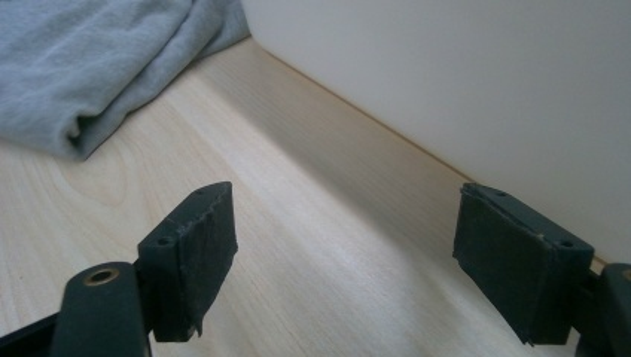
Find the real distance, not the image one, between point (408, 146) and point (481, 130). I need it in cm. A rough figure will do. Digits only. 5
How far is point (320, 149) from where the picture was taken? I need it in cm. A rough figure will do. Digits only. 15
Who's closer to the camera, point (424, 164) or point (91, 103)? point (424, 164)
I want to know how far point (481, 130) is from the camera. I need it in cm. A rough figure will do. Digits only. 10
